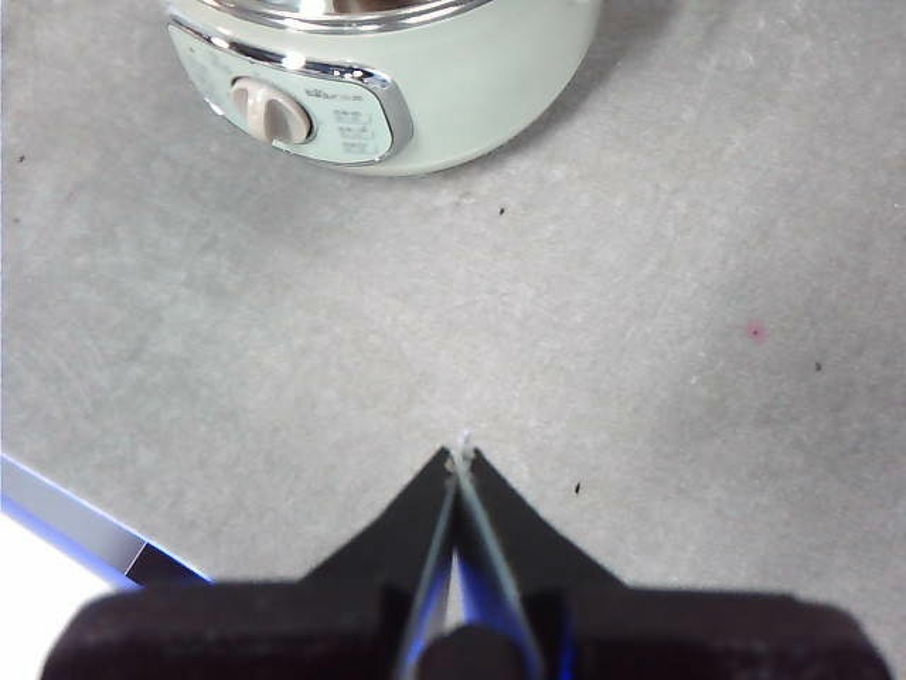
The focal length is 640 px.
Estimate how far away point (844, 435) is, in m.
0.34
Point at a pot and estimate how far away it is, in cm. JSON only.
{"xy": [412, 71], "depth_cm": 28.1}
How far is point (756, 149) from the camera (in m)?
0.38
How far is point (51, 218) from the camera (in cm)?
38.9
